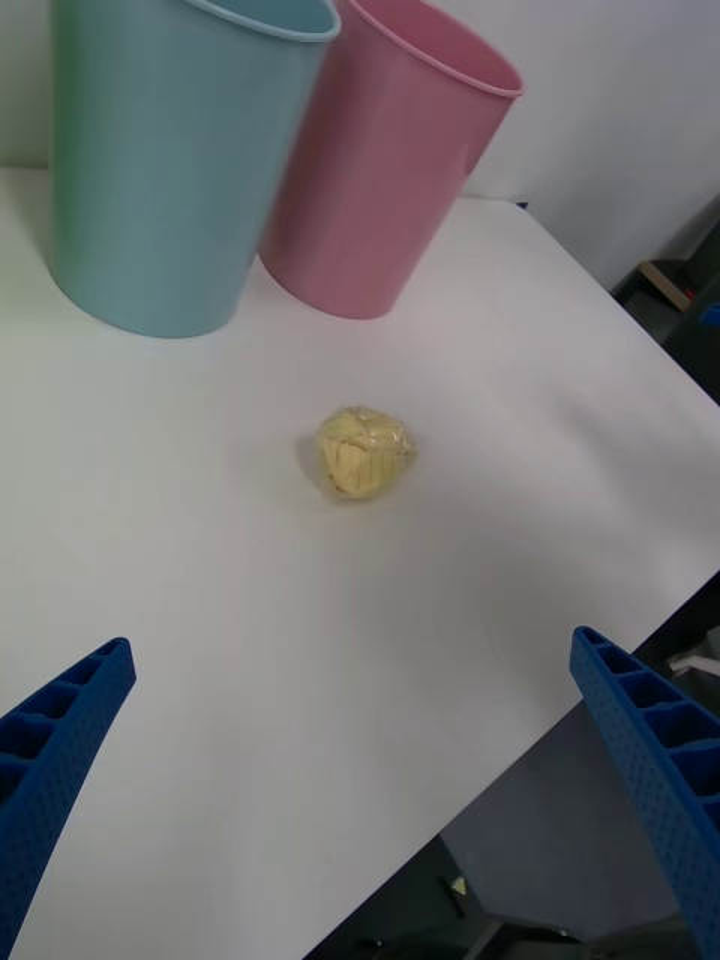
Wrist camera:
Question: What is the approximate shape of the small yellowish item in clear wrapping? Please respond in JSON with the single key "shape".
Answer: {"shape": "roughly round"}

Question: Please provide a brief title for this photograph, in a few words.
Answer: Tabletop with Two Bins and Wrapped Item

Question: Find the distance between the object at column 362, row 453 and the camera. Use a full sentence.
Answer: The object at column 362, row 453 has a depth from the camera of 0.394 m.

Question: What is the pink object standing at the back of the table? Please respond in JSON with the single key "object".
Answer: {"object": "bin"}

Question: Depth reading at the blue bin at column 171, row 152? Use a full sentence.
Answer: Along the camera's viewing axis, the blue bin at column 171, row 152 is 0.338 m out.

